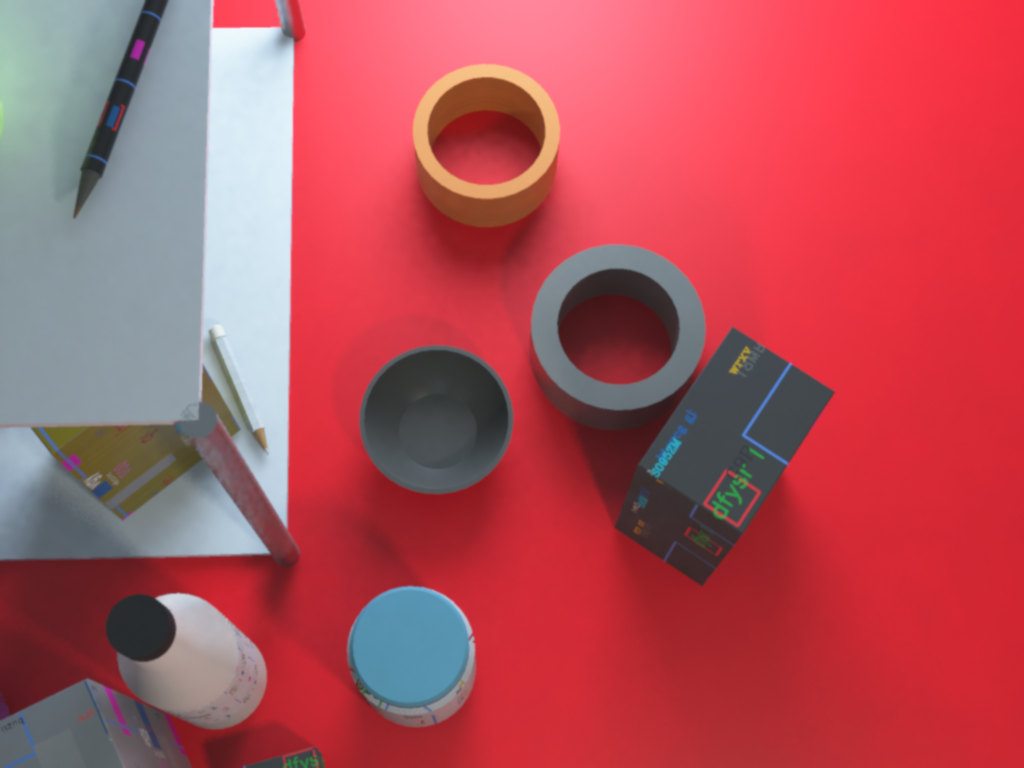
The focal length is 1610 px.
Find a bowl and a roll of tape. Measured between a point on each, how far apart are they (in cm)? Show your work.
Bowl: at (436, 419), depth ≈ 102.1 cm
Roll of tape: at (478, 97), depth ≈ 106.8 cm
Difference in the image plane ≈ 21.4 cm
Depth difference = 106.8 − 102.1 = 4.7 cm
Distance = √(difference in the image plane² + depth difference²) = √(21.4² + 4.7²) = 21.9 cm
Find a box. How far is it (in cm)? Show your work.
Position in the image: (720, 455)
Opposite edges: (667, 422), (770, 490)
Size in pixels = √((770 − 667)² + (490 − 422)²) = 123 px
Real size ≈ 6.4 cm
Depth = focal length × real size ÷ size in pixels = 1610 × 6.4 ÷ 123 = 83.8 cm
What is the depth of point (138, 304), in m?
0.709
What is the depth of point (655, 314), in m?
1.047
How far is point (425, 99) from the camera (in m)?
1.036
